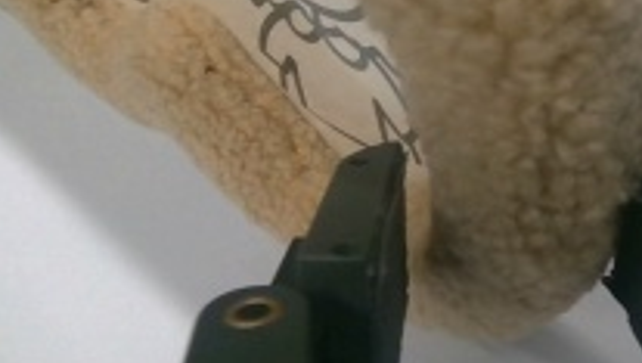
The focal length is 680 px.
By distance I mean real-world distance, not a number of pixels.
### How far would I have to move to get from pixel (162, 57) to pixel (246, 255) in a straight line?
53 millimeters

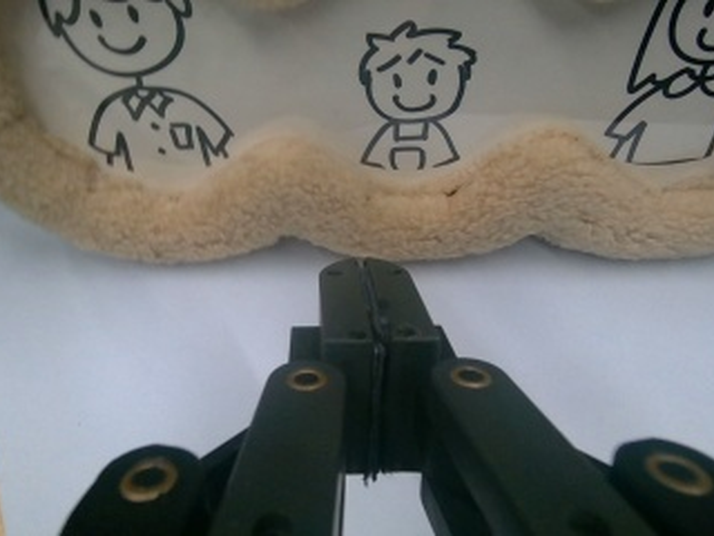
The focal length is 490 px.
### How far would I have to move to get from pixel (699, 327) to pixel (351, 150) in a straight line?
138 millimeters

